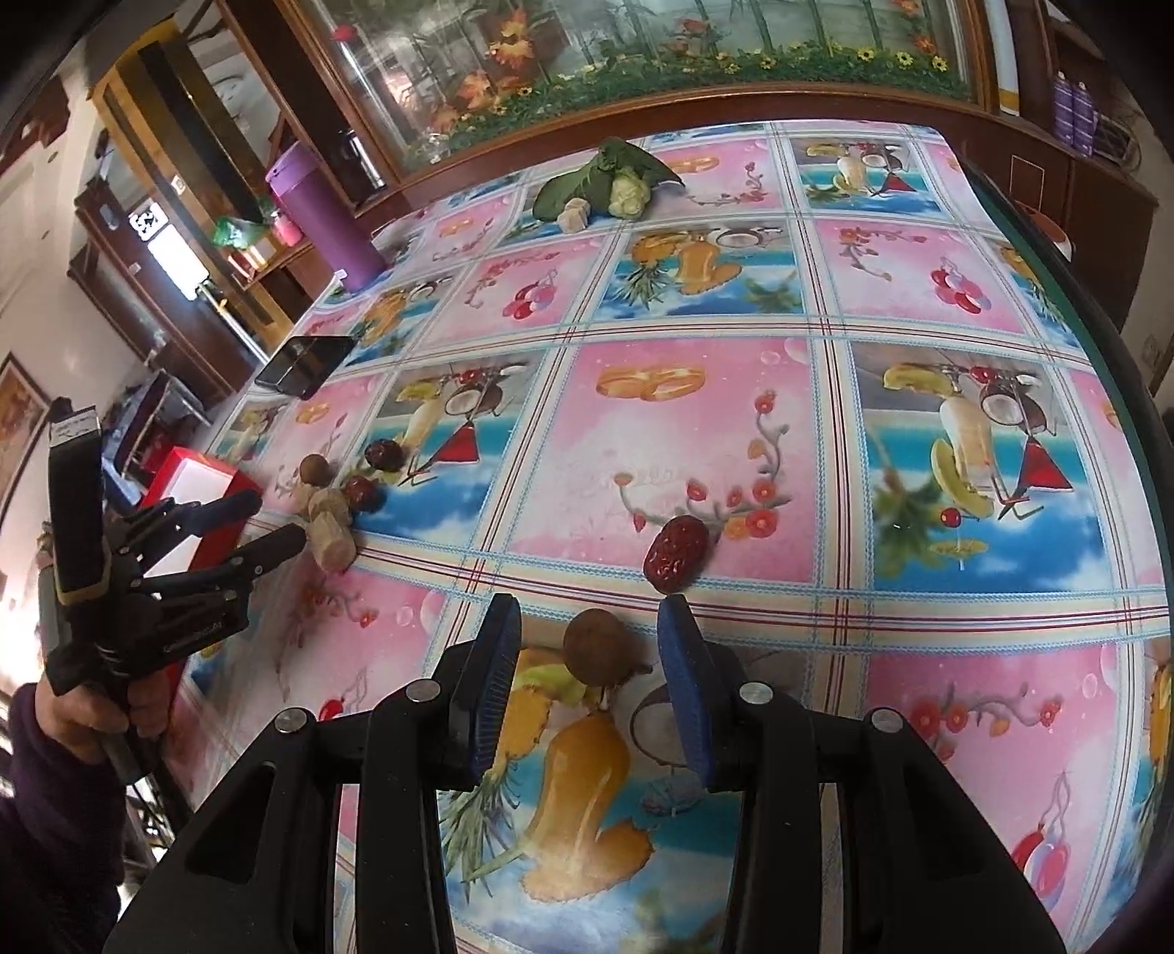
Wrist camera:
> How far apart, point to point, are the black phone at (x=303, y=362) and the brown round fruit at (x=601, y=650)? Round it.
17 inches
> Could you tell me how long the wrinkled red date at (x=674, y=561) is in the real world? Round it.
1 inch
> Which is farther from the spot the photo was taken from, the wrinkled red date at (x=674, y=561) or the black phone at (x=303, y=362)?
the black phone
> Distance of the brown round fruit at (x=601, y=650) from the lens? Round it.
5 inches
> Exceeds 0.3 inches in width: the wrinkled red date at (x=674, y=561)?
yes
